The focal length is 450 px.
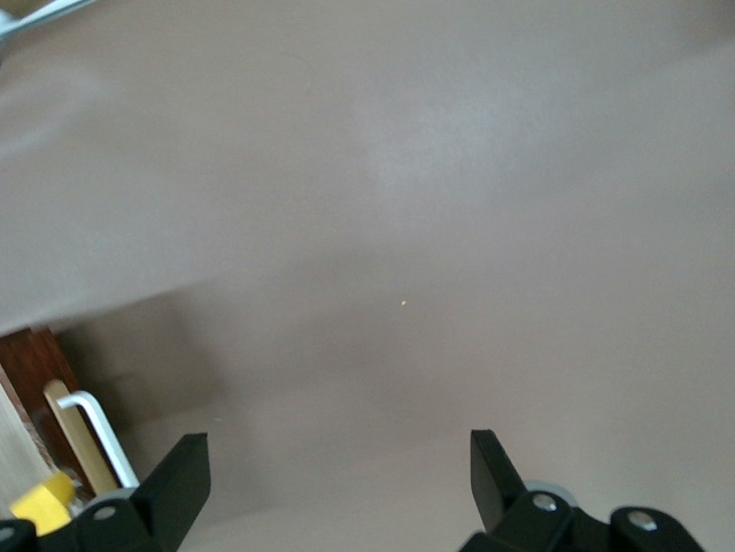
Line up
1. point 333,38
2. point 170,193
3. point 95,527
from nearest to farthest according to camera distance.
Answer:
point 95,527, point 333,38, point 170,193

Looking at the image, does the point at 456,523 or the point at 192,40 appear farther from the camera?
the point at 456,523

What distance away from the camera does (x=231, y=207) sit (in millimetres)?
576

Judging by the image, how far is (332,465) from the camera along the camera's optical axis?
64.0 cm

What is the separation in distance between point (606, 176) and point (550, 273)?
5.35 inches

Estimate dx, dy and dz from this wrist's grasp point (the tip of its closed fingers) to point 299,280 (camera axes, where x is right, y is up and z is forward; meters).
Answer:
(-0.084, 0.057, 0.426)

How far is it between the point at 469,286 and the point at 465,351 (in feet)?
0.290

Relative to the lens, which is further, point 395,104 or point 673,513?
point 673,513

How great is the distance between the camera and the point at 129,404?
2.092 ft

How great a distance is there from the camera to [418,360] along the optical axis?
60.3cm

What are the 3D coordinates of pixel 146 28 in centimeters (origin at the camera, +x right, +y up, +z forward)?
(-27.4, 30.5, 53.8)

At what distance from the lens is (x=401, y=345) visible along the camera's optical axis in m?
0.601

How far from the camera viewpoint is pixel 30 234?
0.594 meters

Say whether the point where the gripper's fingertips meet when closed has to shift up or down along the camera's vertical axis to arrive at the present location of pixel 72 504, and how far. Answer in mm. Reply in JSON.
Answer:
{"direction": "down", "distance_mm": 180}

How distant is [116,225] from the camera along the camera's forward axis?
58.7 centimetres

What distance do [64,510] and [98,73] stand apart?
51.1 centimetres

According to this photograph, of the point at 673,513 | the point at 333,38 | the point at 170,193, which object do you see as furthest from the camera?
the point at 673,513

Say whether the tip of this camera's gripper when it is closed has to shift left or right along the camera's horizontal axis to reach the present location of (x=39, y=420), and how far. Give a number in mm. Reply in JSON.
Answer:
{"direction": "left", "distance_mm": 328}

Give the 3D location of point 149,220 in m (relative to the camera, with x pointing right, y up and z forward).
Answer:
(-0.291, 0.076, 0.584)

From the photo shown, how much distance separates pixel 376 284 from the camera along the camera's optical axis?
1.925 ft

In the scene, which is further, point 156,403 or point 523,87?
point 156,403

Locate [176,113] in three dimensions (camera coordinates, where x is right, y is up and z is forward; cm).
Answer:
(-24.4, 20.7, 55.6)

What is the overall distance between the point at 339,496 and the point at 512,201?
1.580ft

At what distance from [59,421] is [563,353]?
60.4 centimetres

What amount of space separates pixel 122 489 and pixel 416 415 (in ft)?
1.215

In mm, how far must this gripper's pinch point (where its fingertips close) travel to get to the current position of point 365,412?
476

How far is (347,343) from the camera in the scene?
0.604 metres
